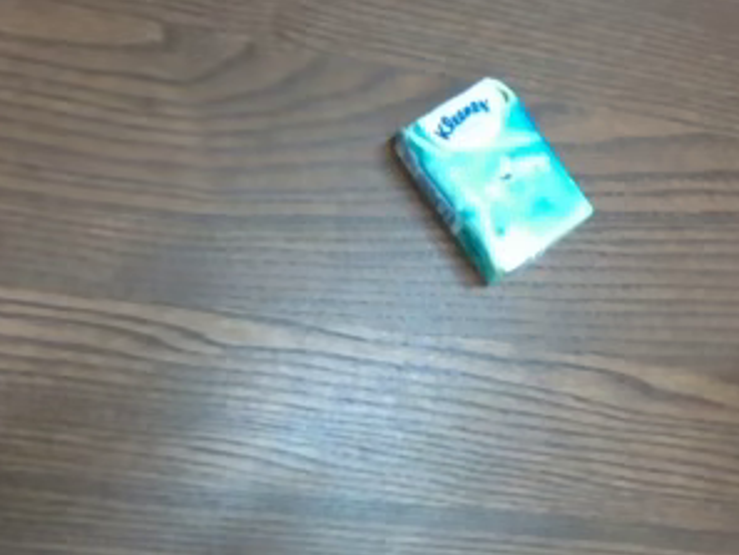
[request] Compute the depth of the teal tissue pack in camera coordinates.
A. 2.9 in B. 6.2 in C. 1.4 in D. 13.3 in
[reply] D
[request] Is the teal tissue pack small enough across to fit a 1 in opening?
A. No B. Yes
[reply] A
